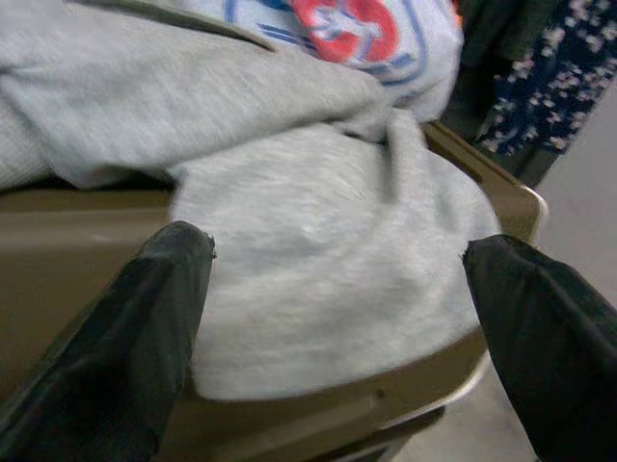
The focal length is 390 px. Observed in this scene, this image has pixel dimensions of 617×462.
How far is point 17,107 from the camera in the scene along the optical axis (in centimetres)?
15.5

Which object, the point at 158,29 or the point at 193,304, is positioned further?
the point at 158,29

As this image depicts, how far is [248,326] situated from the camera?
174mm

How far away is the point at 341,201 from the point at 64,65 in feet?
0.43

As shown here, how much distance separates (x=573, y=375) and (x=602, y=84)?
113.1cm

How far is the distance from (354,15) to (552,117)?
898mm

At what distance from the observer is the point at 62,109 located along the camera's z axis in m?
0.15

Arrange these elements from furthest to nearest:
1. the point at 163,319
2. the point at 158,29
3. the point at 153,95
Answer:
the point at 158,29 → the point at 153,95 → the point at 163,319

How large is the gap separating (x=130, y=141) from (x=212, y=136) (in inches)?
1.40

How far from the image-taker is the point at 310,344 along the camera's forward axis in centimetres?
16.6

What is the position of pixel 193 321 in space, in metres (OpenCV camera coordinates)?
(-0.026, 0.021, 0.090)

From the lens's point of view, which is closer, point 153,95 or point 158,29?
point 153,95

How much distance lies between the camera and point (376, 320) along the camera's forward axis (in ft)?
0.58

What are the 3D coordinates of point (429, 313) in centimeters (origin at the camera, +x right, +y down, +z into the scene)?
(5.9, 4.1, 19.3)

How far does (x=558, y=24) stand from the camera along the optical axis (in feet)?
2.42

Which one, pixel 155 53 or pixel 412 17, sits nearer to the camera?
pixel 155 53

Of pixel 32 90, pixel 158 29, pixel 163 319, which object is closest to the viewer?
pixel 163 319

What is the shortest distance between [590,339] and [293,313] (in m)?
0.12

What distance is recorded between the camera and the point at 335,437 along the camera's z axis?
0.30 metres

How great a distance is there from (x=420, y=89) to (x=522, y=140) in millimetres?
654

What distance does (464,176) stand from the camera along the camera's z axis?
269 mm

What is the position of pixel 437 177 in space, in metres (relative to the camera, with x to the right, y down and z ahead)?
(0.081, -0.033, 0.247)

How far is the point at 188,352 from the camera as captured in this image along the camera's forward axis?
8.9 centimetres
